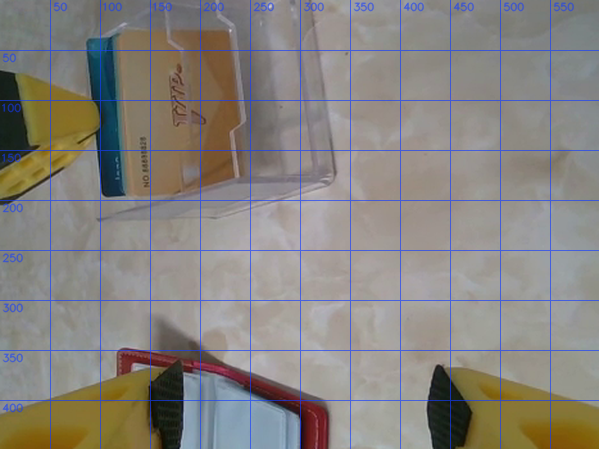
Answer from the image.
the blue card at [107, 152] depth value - 25.1 cm
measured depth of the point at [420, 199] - 21.0 cm
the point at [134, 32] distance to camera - 25.5 cm
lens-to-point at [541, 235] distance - 17.7 cm
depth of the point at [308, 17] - 25.1 cm
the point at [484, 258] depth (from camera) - 19.1 cm
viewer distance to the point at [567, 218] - 17.1 cm
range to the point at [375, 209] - 22.5 cm
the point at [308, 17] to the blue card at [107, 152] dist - 12.2 cm
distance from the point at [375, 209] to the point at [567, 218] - 7.9 cm
